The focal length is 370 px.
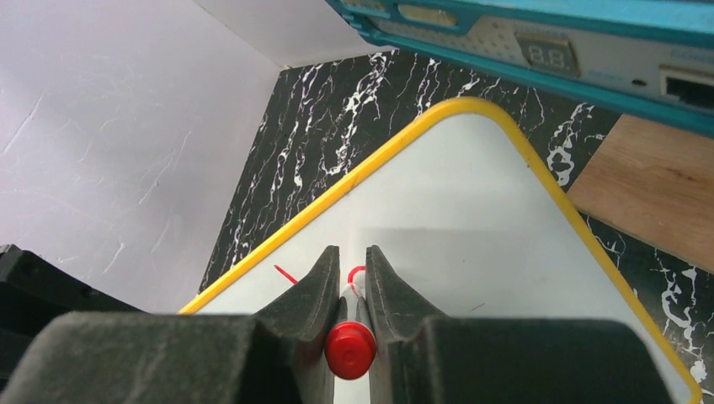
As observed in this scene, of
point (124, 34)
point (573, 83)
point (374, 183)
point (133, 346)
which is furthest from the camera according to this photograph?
point (124, 34)

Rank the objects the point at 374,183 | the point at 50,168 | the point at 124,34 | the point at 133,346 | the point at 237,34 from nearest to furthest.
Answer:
the point at 133,346, the point at 374,183, the point at 50,168, the point at 124,34, the point at 237,34

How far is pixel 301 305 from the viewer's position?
85 mm

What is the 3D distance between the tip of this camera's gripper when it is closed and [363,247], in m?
0.034

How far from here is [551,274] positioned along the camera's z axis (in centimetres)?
18.9

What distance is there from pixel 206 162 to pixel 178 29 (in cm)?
24.0

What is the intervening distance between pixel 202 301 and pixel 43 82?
539mm

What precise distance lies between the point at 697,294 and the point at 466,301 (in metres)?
0.213

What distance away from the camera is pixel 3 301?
0.187 m

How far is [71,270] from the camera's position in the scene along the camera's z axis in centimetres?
58.5

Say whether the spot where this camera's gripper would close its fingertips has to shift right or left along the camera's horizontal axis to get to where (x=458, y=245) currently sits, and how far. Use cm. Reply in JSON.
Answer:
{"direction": "right", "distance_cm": 5.2}

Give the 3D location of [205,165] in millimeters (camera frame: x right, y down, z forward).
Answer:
(-299, -79, 713)

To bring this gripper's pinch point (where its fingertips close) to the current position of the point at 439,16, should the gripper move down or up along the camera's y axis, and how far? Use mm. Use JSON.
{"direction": "up", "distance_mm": 76}

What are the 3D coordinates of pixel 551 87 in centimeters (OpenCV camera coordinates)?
(5.9, -3.6, 11.1)

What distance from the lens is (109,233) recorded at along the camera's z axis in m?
0.615

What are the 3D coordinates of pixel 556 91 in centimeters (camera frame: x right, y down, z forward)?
(6.1, -3.5, 11.1)

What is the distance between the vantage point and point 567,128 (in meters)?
0.372

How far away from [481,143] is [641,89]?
0.068 metres

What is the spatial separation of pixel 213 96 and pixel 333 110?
259mm

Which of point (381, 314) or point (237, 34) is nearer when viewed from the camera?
point (381, 314)

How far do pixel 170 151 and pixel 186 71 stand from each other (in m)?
0.149

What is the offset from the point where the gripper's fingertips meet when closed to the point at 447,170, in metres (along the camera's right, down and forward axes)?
(0.042, -0.035, 0.013)

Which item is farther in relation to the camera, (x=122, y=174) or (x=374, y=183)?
(x=122, y=174)

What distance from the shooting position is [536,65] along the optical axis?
10.9 cm

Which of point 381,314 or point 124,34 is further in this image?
point 124,34

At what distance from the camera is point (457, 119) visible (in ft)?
0.496

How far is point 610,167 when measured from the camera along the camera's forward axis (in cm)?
32.6
